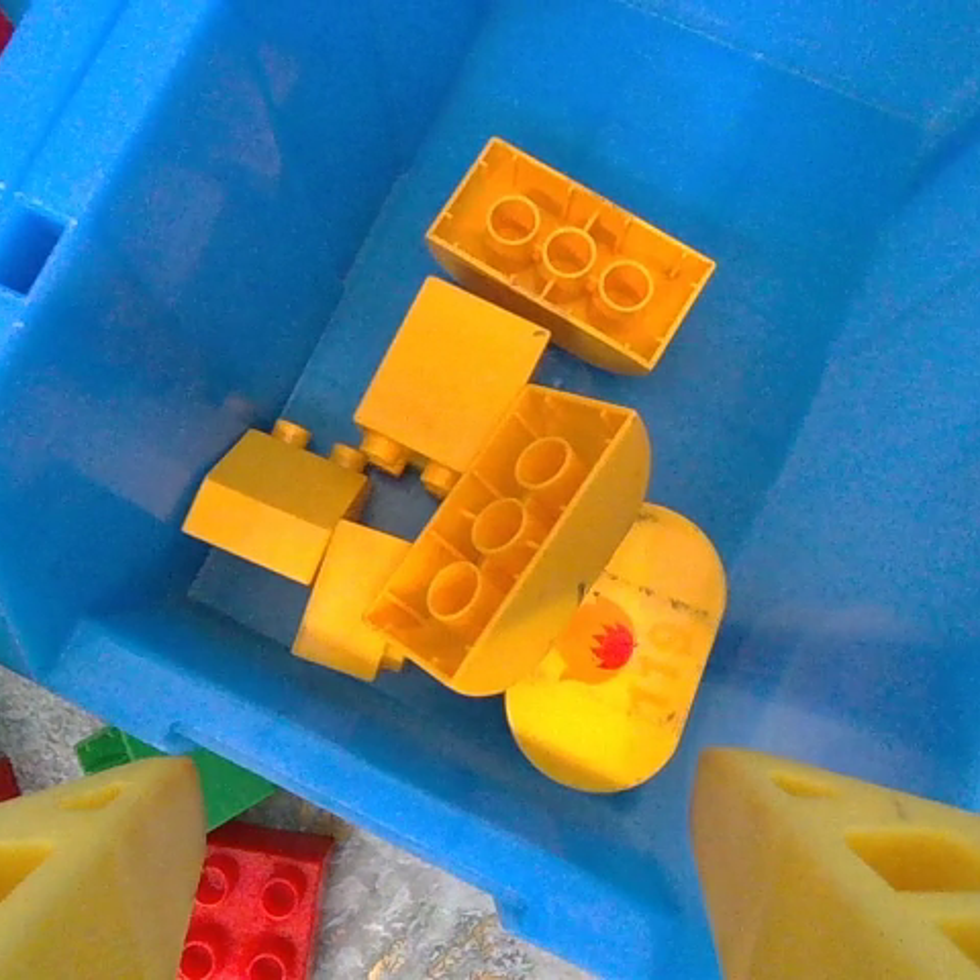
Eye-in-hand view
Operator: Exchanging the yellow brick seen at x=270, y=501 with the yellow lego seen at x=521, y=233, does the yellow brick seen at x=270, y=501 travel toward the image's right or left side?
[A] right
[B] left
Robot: A
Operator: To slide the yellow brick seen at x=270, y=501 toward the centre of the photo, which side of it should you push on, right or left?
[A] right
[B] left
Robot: B
